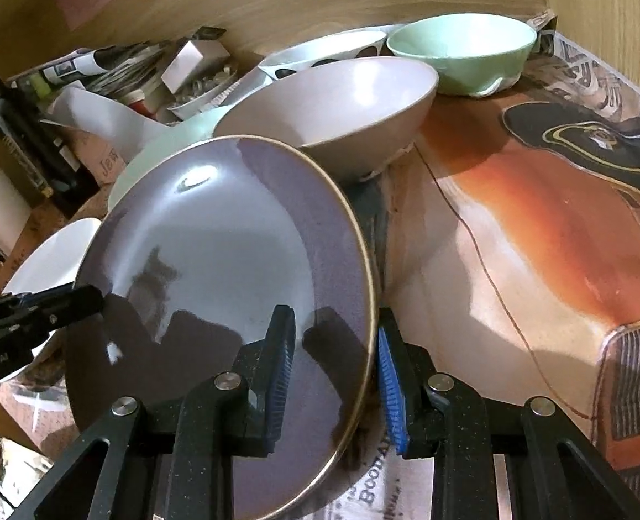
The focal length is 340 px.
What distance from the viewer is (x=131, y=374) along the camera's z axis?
15.6 centimetres

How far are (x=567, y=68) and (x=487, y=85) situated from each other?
0.138m

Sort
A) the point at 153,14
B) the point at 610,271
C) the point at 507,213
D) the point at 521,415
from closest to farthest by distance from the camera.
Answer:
the point at 521,415 → the point at 610,271 → the point at 507,213 → the point at 153,14

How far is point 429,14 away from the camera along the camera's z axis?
317 mm

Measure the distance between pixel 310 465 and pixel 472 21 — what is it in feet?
1.320

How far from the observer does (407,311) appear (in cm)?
14.2

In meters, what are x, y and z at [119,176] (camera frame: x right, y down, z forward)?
(-0.233, -0.092, 0.338)

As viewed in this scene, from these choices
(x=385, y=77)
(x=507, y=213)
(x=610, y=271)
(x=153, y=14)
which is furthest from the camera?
(x=153, y=14)

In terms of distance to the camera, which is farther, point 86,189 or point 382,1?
point 86,189

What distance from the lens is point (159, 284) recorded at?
0.178 meters

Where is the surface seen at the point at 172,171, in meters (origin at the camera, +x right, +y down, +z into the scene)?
(-0.089, -0.052, 0.186)

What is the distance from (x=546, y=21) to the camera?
253 millimetres

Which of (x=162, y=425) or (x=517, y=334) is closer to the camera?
(x=162, y=425)

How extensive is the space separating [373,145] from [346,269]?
0.078 meters

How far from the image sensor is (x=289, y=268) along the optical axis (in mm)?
146

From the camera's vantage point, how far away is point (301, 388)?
0.115 m

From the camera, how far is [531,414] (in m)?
0.062

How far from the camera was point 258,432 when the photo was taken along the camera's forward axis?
0.068m

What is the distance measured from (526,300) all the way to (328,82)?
0.230 meters

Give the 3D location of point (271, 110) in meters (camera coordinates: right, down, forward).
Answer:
(-0.041, -0.123, 0.261)

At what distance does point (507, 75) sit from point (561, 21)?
0.154m

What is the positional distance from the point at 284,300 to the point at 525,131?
203 millimetres

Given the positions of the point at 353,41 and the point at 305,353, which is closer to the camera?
the point at 305,353
